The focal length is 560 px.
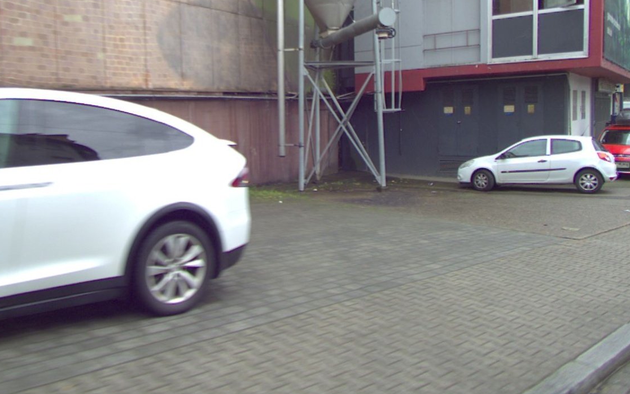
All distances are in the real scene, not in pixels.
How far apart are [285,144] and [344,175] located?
4.26m

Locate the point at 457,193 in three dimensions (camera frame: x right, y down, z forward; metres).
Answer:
(3.65, -0.13, 15.43)

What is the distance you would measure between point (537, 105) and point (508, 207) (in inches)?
288

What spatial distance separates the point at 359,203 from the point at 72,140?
953 cm

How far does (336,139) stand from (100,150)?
14009 millimetres

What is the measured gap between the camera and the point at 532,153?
16.3 metres

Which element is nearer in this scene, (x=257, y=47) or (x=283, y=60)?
(x=283, y=60)

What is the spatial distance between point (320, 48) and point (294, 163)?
3.72 m

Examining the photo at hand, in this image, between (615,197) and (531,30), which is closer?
(615,197)

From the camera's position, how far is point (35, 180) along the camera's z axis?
11.3 feet

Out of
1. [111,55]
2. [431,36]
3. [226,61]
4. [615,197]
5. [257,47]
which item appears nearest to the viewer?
[111,55]

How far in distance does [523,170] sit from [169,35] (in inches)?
404

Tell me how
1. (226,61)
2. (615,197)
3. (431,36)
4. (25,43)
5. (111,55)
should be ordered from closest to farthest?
1. (25,43)
2. (111,55)
3. (615,197)
4. (226,61)
5. (431,36)

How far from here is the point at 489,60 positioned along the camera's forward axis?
18.0m

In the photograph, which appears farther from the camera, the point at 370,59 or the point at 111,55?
the point at 370,59

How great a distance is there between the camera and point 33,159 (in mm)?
3461

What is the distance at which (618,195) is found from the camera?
48.1ft

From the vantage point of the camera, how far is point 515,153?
54.2 ft

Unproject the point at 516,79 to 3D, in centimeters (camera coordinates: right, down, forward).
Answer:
(626, -358, 1862)

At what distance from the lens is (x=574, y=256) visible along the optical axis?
7.34 m

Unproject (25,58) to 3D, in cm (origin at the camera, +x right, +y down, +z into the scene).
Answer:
(-579, -265, 1038)

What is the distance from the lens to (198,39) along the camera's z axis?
1466 centimetres

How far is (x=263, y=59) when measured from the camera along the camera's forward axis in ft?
56.8
